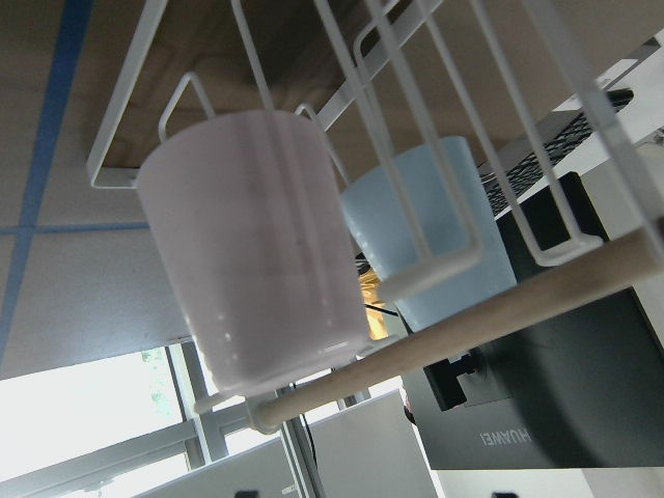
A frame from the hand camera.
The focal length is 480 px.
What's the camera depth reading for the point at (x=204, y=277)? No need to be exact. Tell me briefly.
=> It's 15cm away.
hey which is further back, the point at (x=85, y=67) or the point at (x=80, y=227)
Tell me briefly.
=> It would be the point at (x=80, y=227).
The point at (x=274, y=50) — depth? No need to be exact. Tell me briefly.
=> 25cm, roughly.
